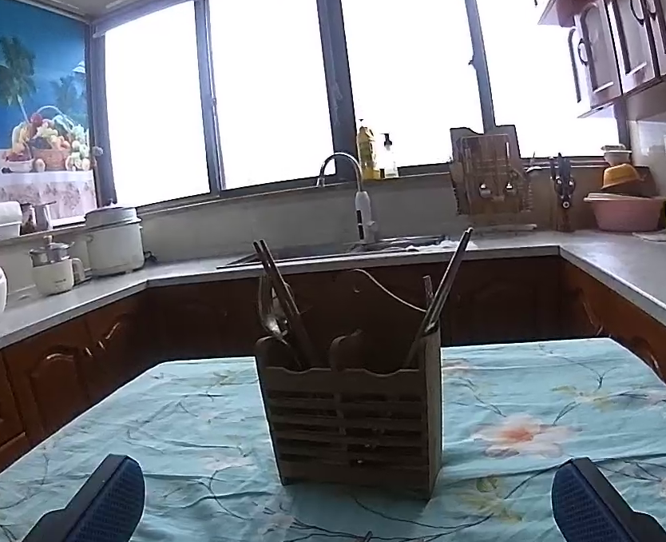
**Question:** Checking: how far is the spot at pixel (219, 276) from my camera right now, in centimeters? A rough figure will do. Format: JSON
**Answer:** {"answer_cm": 164}

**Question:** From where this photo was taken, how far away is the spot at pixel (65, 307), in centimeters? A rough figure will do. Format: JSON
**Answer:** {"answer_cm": 135}

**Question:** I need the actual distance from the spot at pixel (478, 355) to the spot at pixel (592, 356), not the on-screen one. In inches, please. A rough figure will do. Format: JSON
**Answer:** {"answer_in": 7}

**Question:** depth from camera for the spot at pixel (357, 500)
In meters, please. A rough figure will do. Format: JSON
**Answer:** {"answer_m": 0.38}

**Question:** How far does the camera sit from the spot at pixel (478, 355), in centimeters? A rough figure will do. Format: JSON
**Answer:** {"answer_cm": 68}

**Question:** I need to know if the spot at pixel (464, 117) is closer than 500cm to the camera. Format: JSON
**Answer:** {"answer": true}

